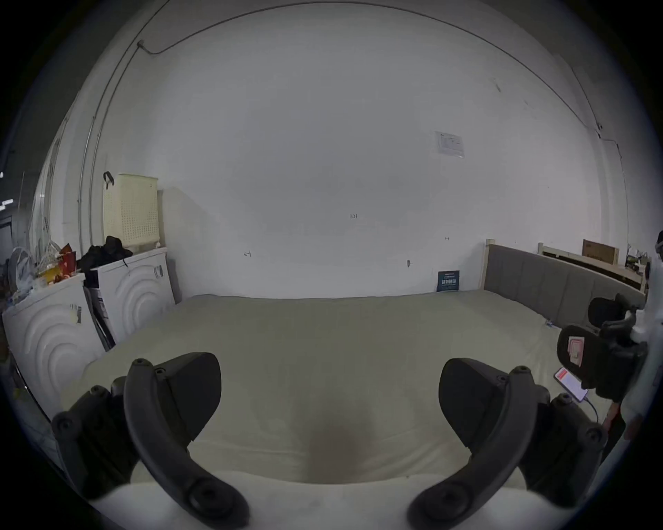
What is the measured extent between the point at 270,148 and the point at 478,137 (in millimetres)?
1432

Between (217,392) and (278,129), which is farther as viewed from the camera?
(278,129)

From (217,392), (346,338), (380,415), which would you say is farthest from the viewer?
(346,338)

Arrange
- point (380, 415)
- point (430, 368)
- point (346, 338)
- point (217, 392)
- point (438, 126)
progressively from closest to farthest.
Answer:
point (217, 392) < point (380, 415) < point (430, 368) < point (346, 338) < point (438, 126)

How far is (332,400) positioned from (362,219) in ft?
2.978

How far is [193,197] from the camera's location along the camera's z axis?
1.031 m

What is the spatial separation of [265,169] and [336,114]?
0.543m

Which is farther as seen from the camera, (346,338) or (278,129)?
(278,129)

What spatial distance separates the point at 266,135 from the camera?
0.960m

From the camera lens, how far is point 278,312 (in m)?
0.927

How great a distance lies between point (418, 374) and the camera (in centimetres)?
47.7

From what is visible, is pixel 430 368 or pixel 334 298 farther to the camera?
pixel 334 298

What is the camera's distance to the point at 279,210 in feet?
3.485

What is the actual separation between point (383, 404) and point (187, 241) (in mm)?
1409

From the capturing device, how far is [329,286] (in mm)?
1154

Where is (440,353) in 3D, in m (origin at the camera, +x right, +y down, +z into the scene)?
(0.366, 0.296, 0.553)

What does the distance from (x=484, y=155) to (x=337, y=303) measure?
1447 mm

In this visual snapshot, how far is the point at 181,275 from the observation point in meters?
1.141

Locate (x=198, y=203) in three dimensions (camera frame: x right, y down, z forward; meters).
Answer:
(-0.867, -0.407, 1.042)

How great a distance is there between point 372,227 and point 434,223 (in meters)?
0.404

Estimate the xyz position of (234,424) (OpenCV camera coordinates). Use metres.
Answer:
(-0.224, 0.366, 0.314)

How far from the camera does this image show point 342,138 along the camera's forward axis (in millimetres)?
973

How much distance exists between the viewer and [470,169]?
39.29 inches
